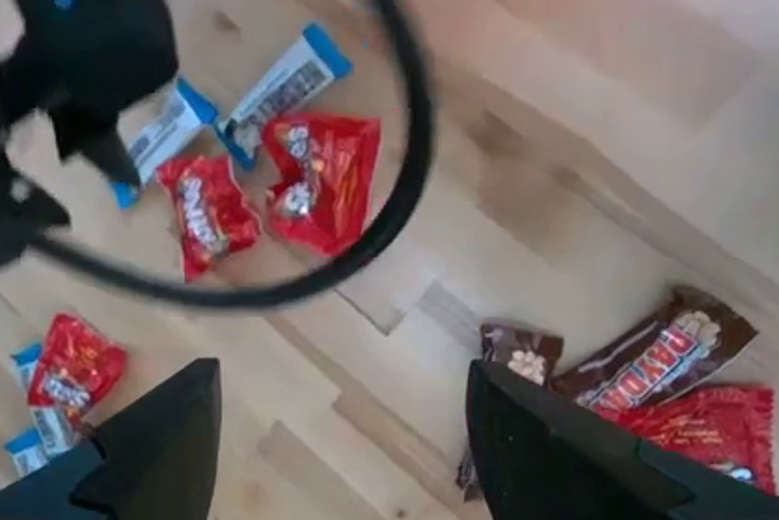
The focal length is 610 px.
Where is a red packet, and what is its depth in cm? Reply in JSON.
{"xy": [323, 146], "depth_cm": 33.6}
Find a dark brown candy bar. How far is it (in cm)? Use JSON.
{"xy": [690, 338], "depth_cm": 27.5}
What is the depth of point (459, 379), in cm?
33.9
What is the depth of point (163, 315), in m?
0.408
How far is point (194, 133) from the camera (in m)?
0.371
